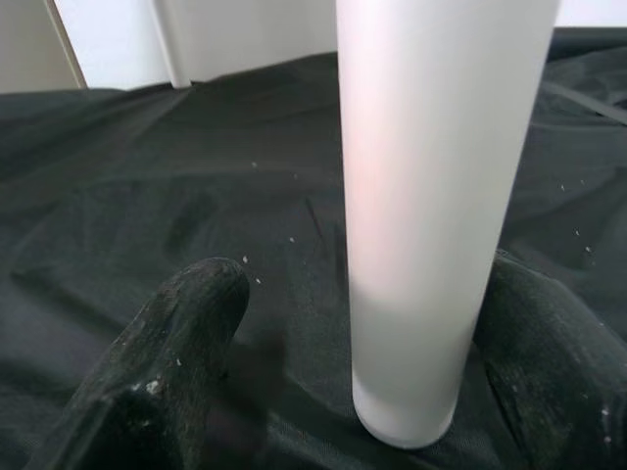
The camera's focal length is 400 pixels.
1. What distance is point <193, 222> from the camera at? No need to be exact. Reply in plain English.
Roughly 198 mm from the viewpoint.
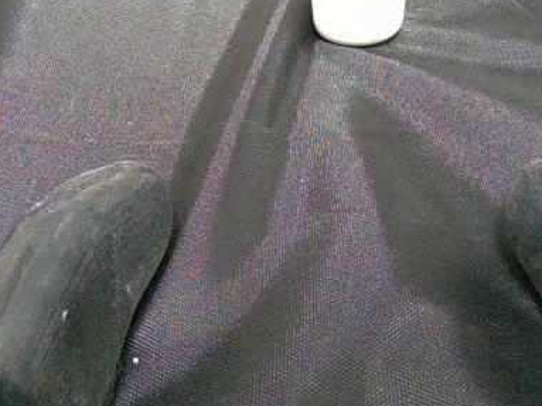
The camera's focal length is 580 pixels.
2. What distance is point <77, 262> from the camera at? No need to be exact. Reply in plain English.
Roughly 69 mm from the viewpoint.
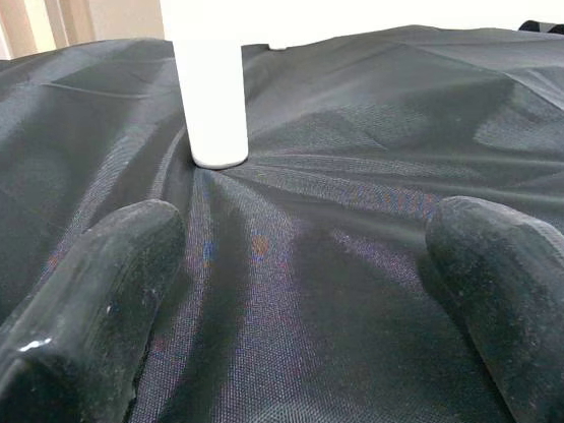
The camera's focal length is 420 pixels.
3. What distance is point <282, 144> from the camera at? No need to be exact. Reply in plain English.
Roughly 197 mm from the viewpoint.
